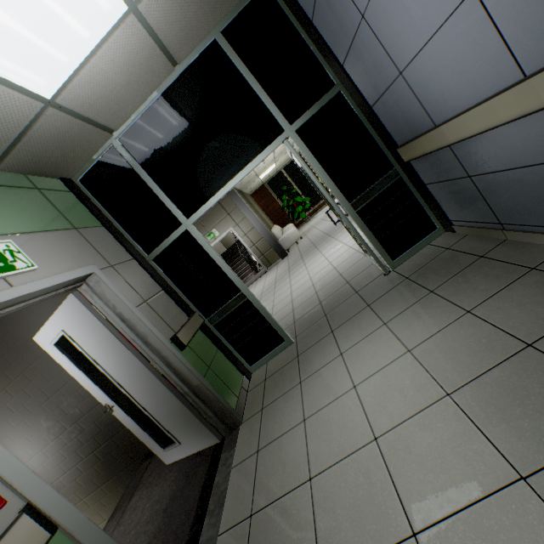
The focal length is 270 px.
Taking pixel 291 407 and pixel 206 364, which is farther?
pixel 206 364

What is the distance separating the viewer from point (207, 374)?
9.69ft

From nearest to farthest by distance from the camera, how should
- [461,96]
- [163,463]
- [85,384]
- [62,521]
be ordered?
1. [62,521]
2. [461,96]
3. [85,384]
4. [163,463]

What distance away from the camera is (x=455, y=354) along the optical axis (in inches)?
69.0

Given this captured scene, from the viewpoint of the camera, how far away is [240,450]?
248 cm

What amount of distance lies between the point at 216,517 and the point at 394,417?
60.3 inches

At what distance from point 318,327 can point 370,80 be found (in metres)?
2.65

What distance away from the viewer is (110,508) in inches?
166

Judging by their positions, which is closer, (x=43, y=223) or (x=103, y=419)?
(x=43, y=223)

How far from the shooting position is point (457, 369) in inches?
65.1

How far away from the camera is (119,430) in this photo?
3895 millimetres

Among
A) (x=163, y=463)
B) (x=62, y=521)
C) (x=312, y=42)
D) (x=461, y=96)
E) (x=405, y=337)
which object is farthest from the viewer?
(x=163, y=463)

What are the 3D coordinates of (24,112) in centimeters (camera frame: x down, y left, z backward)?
(-125, 195, -214)

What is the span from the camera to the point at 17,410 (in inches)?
153

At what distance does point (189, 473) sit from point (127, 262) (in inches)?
91.5

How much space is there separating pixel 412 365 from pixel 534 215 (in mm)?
1351

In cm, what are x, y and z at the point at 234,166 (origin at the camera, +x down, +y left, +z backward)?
(-122, 44, -315)

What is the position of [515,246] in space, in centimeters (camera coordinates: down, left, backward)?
(-21, -195, -218)

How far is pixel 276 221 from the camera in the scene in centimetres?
1614

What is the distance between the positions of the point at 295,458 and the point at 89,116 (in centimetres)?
351

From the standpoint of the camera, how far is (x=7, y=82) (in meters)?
1.89

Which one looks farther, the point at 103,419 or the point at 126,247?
the point at 103,419

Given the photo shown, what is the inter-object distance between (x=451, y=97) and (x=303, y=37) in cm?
183
